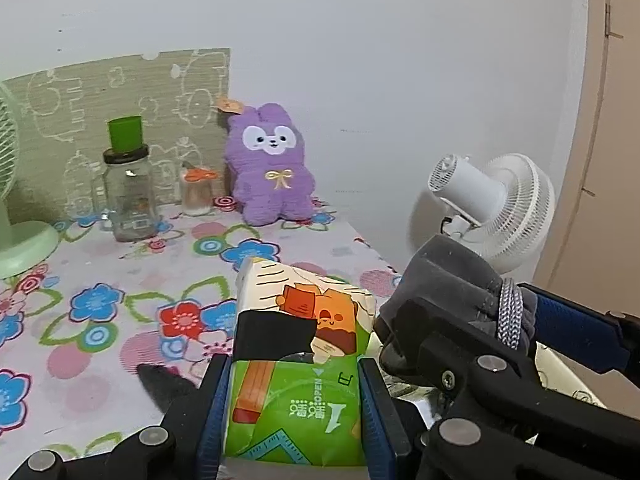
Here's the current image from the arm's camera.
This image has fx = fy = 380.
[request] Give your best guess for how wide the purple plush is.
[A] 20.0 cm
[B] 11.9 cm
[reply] [B] 11.9 cm
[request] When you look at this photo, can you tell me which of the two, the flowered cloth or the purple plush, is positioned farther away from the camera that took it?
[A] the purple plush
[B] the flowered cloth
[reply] [A] the purple plush
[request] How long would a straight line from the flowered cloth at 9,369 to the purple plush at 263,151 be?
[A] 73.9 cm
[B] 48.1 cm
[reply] [B] 48.1 cm
